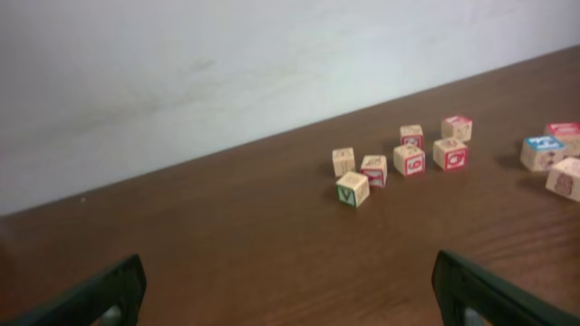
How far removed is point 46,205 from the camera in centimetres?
59.2

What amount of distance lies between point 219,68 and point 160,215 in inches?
11.02

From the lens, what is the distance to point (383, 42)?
575 mm

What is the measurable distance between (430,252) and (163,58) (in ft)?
1.674

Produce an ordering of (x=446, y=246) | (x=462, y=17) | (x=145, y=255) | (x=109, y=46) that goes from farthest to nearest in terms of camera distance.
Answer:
(x=462, y=17), (x=109, y=46), (x=145, y=255), (x=446, y=246)

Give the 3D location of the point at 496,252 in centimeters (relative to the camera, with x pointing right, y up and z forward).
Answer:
(19.7, -8.5, 27.9)

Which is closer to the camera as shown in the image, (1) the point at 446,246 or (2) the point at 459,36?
(1) the point at 446,246

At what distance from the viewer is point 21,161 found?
0.558 metres

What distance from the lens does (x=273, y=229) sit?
1.236 ft

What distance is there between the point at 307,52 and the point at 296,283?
16.70 inches

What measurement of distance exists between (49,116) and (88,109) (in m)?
0.069

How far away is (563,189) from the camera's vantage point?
31.4cm

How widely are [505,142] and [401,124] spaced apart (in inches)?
6.37

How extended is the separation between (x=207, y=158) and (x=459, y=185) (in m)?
0.446

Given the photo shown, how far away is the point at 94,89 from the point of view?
522 millimetres

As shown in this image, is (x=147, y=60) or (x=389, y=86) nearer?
(x=147, y=60)

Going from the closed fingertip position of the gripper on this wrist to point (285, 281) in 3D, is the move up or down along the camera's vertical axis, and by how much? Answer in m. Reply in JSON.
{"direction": "down", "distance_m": 0.089}

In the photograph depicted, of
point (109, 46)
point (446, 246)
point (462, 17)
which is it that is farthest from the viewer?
point (462, 17)

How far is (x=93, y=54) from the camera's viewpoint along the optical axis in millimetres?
497

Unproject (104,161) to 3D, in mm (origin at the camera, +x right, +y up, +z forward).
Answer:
(-374, 5, 586)

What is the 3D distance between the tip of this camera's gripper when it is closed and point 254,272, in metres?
0.249

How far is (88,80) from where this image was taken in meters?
0.514

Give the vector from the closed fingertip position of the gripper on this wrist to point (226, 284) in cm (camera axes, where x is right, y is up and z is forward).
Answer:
(-7.0, -9.8, 22.4)

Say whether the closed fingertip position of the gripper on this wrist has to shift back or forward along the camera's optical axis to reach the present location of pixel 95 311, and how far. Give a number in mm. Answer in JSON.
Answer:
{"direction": "back", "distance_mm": 24}

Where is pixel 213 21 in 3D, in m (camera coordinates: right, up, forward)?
(-0.134, 0.247, 0.506)

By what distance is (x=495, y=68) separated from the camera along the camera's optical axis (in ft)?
2.125

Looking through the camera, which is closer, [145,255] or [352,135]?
[145,255]
